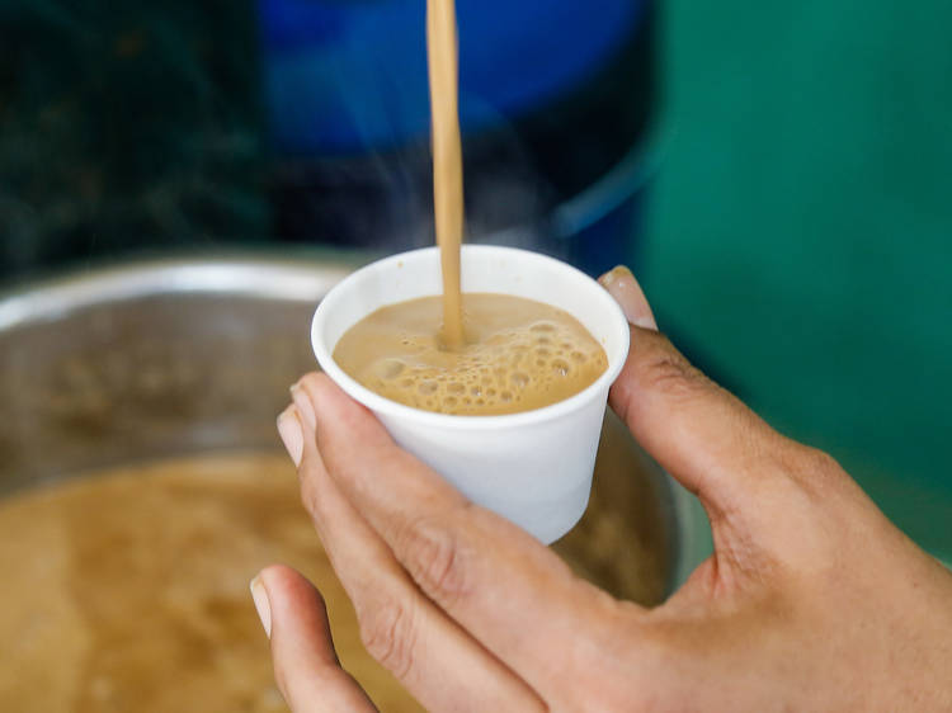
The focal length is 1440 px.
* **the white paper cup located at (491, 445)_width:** 68 millimeters.
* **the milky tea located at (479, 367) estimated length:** 62 millimeters.
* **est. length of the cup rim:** 64 millimeters.
